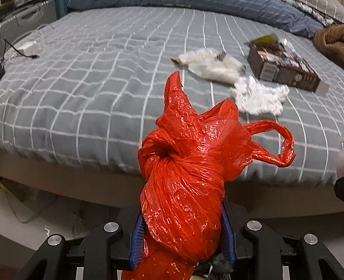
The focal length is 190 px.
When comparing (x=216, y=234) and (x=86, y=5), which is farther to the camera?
(x=86, y=5)

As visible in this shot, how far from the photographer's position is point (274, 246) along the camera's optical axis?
5.7cm

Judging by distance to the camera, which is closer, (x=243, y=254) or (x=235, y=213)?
(x=243, y=254)

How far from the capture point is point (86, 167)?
27.5 cm

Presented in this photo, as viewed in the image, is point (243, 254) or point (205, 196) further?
point (205, 196)

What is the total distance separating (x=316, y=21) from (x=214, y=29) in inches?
31.11

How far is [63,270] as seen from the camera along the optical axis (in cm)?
5.1

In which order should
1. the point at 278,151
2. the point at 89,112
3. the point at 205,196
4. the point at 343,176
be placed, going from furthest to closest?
the point at 89,112
the point at 278,151
the point at 343,176
the point at 205,196

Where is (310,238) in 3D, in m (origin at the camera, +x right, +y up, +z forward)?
(0.057, -0.040, 0.056)

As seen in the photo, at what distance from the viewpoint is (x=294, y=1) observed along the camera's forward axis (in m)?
0.73

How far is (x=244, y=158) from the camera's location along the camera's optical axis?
0.353 feet

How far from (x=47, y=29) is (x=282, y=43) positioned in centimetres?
87.3

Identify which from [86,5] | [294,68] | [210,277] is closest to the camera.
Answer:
[294,68]

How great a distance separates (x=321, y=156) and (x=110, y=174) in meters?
0.35

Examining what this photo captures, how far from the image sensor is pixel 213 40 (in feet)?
1.59

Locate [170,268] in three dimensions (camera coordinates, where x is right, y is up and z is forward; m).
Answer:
(-0.002, -0.059, 0.075)

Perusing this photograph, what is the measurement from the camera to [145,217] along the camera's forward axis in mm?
79

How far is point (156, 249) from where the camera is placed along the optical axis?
0.252 feet

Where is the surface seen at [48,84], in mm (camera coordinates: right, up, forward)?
(-227, 102, 289)

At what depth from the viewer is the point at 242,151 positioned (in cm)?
10.7

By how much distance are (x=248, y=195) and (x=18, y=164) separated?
52.1cm

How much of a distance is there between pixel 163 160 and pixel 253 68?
359mm

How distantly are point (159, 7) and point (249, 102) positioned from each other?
89.4cm
